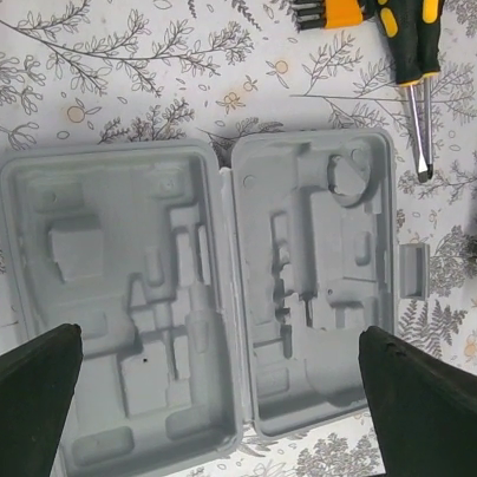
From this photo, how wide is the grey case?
18.2cm
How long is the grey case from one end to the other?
26.5cm
